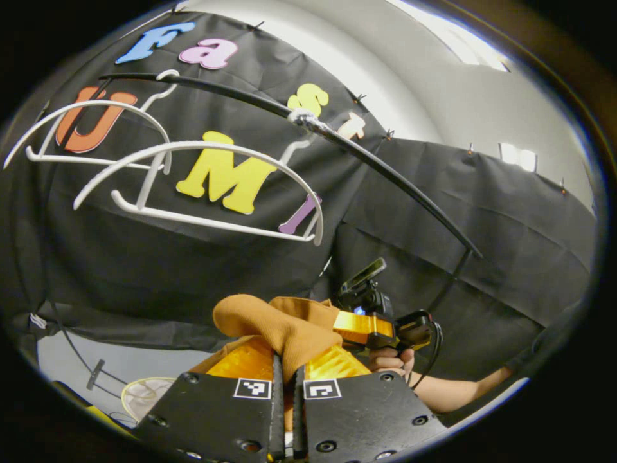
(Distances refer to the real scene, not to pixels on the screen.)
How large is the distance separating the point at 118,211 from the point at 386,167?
2.554 feet

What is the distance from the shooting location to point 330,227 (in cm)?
110.6

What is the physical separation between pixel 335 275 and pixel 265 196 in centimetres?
61.2

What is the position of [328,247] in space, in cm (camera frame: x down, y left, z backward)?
(10.4, -11.1, -114.4)

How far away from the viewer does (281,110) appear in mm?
202

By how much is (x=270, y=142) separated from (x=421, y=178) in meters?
0.709

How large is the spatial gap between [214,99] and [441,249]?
1.070m

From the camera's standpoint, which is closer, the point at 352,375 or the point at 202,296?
the point at 352,375

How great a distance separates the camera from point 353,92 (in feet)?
2.805

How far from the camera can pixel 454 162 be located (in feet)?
2.408

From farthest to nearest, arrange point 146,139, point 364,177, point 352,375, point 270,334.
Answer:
point 364,177, point 146,139, point 270,334, point 352,375

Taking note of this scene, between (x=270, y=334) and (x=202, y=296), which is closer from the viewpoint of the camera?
(x=270, y=334)

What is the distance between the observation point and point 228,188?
709 millimetres

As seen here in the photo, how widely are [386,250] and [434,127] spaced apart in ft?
5.372

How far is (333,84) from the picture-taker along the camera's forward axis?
0.769m

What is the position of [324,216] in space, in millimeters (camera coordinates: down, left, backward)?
(-89, -82, -1060)

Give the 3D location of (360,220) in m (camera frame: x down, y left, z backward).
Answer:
(-0.067, -0.272, -1.054)

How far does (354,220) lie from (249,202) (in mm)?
568

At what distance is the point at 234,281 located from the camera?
889mm

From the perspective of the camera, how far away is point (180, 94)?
0.445 meters

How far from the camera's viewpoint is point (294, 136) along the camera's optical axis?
0.779 m

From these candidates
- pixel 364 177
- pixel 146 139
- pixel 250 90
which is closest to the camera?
pixel 146 139

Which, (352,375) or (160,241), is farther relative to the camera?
(160,241)
